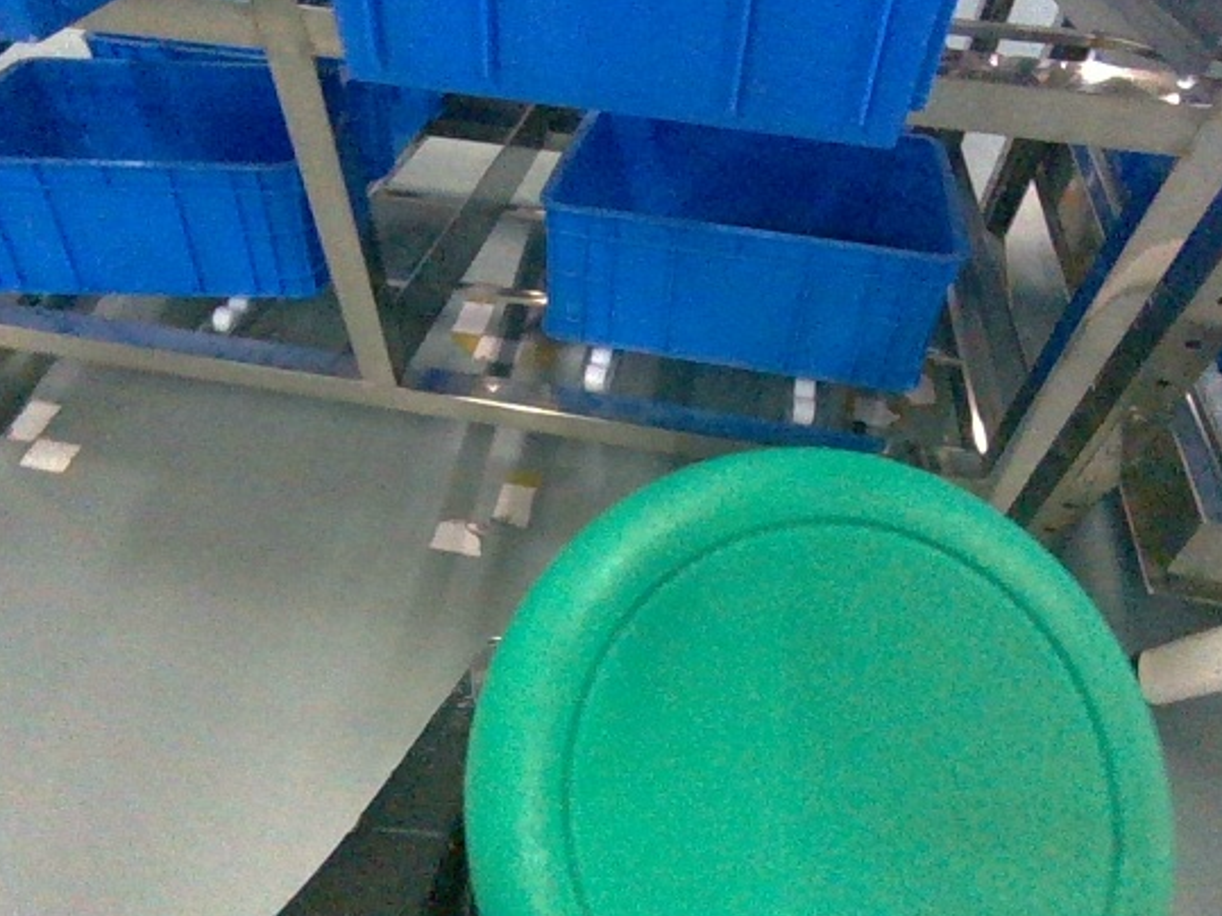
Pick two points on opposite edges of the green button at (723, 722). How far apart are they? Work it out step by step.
Actual size: about 5.0 cm
Opposite edges: (472, 722), (1152, 722)
Size in pixels = 1152 - 472 = 680 px
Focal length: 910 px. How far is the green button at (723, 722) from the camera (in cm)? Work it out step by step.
Depth = focal length * actual size / size in pixels = 910 * 5.0 / 680 = 6.7 cm
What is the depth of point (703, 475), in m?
0.067
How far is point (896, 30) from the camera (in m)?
0.451
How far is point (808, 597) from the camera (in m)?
0.066
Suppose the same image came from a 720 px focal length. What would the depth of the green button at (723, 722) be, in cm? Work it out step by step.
Depth = focal length * actual size / size in pixels = 720 * 5.0 / 680 = 5.3 cm
